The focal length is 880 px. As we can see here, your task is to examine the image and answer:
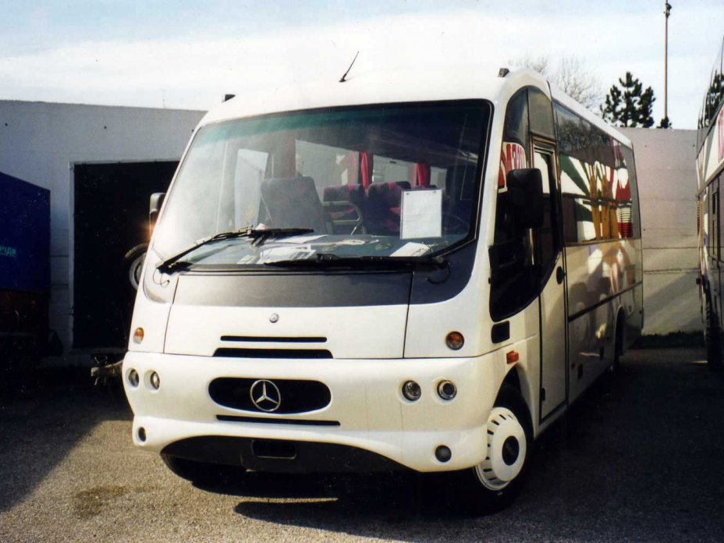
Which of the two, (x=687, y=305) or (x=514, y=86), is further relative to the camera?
(x=687, y=305)

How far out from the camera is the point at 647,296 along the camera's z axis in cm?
1498

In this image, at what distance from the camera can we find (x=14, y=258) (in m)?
10.3

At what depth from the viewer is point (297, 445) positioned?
4.74 metres

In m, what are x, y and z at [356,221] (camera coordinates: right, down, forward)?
(-0.03, -0.29, 5.17)

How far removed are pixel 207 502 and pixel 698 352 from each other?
9.92 m

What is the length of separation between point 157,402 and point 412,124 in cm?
223

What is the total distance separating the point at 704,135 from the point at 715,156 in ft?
6.78

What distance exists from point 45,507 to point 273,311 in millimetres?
2049

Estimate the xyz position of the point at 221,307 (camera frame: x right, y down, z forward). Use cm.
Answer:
(-80, 21, 500)

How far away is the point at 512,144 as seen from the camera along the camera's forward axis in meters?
5.43

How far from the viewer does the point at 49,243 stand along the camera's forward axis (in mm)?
11462

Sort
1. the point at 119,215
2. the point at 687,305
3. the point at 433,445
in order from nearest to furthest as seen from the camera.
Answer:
the point at 433,445, the point at 119,215, the point at 687,305

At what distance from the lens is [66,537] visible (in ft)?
15.9

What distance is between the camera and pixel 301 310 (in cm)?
480

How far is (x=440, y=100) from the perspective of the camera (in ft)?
17.6

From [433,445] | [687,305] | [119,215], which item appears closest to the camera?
[433,445]

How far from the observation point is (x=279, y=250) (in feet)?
16.8

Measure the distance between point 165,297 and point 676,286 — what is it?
38.4ft

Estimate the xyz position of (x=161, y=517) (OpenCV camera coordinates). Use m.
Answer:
(-1.18, 1.45, 5.19)

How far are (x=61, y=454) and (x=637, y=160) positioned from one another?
36.7ft

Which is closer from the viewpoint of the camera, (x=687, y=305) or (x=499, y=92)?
(x=499, y=92)

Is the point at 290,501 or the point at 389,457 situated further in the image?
the point at 290,501
